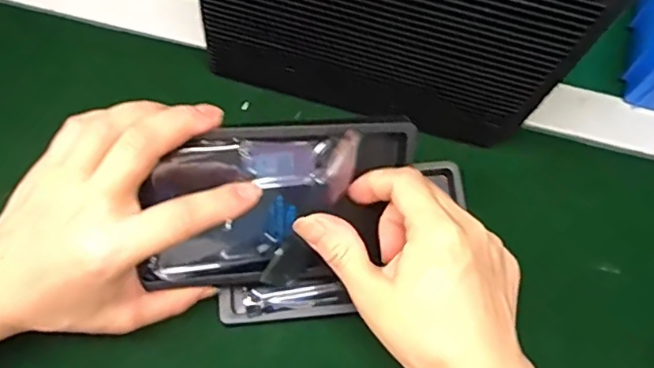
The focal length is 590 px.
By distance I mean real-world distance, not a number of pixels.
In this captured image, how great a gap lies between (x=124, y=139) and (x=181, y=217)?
0.04 meters

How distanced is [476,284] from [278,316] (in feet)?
0.42

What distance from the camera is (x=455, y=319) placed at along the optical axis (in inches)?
11.22

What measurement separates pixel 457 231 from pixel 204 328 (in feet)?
0.54

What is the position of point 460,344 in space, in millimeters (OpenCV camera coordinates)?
(62, 75, 283)

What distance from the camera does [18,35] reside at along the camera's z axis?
17.46 inches

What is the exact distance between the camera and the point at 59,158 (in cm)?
29.1

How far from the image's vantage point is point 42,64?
17.70 inches

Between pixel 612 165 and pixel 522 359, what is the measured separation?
19.5cm

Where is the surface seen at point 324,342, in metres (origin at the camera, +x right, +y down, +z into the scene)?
(-0.002, 0.095, 0.358)

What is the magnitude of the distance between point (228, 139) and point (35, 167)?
3.87 inches

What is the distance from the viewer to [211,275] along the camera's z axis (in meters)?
0.33

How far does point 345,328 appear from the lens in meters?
0.36

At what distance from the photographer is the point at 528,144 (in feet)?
1.38

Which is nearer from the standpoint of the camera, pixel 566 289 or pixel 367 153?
pixel 367 153

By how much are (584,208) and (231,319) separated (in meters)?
0.25

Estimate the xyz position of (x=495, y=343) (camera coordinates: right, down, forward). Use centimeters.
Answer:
(8.0, 7.6, 28.7)

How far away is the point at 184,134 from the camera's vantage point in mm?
291

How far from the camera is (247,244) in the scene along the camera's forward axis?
1.110 ft
